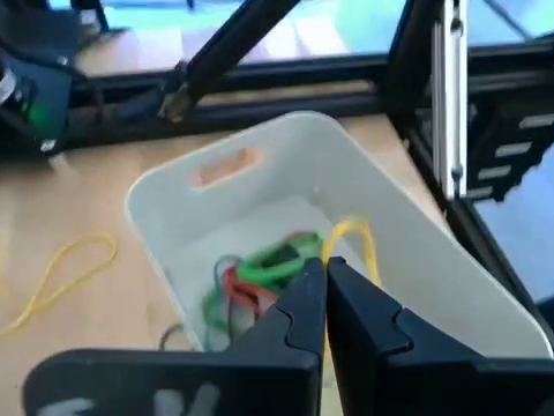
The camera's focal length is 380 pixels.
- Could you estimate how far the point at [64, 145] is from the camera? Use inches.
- Around 11.6 inches.
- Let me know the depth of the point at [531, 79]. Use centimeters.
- The depth is 36.1 centimeters.
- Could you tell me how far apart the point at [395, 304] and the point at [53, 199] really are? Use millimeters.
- Approximately 282 millimeters.
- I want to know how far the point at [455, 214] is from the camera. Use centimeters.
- That's 28.3 centimeters.
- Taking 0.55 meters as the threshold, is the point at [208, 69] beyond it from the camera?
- no
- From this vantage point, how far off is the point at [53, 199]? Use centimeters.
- I'd estimate 28.1 centimeters.
